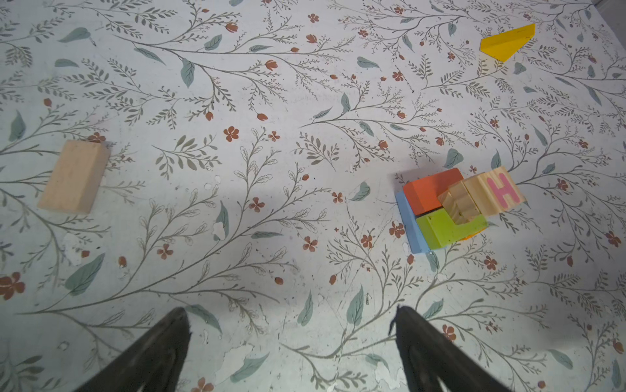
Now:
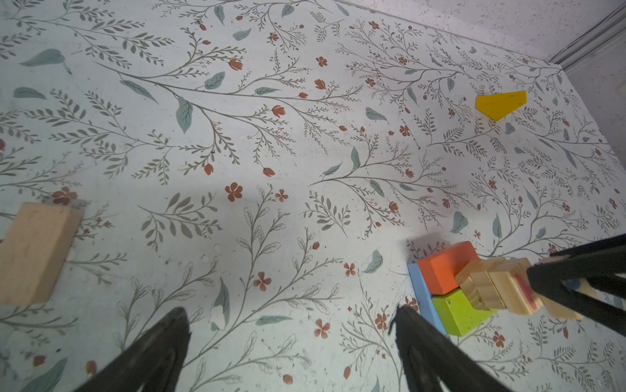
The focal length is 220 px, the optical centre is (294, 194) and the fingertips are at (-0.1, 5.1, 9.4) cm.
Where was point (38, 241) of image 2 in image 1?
[79, 167]
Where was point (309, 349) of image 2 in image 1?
[298, 259]
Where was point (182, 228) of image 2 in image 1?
[188, 162]
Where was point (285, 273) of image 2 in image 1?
[277, 199]
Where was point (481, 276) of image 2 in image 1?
[458, 188]
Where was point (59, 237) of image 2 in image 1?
[93, 164]
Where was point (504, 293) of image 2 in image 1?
[478, 198]
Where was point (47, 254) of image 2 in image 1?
[85, 177]
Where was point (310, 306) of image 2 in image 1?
[299, 226]
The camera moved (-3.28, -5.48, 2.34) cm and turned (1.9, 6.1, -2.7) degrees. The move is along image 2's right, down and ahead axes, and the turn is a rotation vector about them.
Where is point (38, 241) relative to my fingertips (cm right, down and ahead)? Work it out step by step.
Same point in image 1: (79, 167)
Lens distortion: small
Without the rotation = (79, 167) rotated by (-1.9, -6.1, 2.7) degrees = (31, 160)
Parallax in y = 160 − 241 = -81 px
Pixels from centre = 160 − 194 = -34 px
Depth = (focal length × move down − pixels from centre × move ahead) ÷ parallax = (220 × (-5.48) − (-34) × 2.34) ÷ (-81) = (-1205.6 − (-79.56)) ÷ (-81) = -1126.04 ÷ (-81) = 13.9 cm
Right of the camera ≈ -16.2 cm
Down from the camera ≈ 2.8 cm
Offset = (right, down, depth) − fingertips = (-16.2, 2.8, 13.9) − (-0.1, 5.1, 9.4) = (-16.1, -2.3, 4.5) cm
If I closed now, would that point be between the fingertips? no
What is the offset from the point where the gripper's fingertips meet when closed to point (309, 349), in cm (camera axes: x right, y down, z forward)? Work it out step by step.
Same point in image 1: (298, 259)
Lens distortion: small
Without the rotation = (298, 259) rotated by (-1.9, -6.1, 2.7) degrees = (271, 267)
Parallax in y = 267 − 349 = -82 px
Pixels from centre = 267 − 194 = 73 px
Depth = (focal length × move down − pixels from centre × move ahead) ÷ parallax = (220 × (-5.48) − 73 × 2.34) ÷ (-82) = (-1205.6 − 170.82) ÷ (-82) = -1376.42 ÷ (-82) = 16.8 cm
Right of the camera ≈ 1.2 cm
Down from the camera ≈ 11.1 cm
Offset = (right, down, depth) − fingertips = (1.2, 11.1, 16.8) − (-0.1, 5.1, 9.4) = (1.3, 6.0, 7.4) cm
If I closed now, would that point be between the fingertips? no
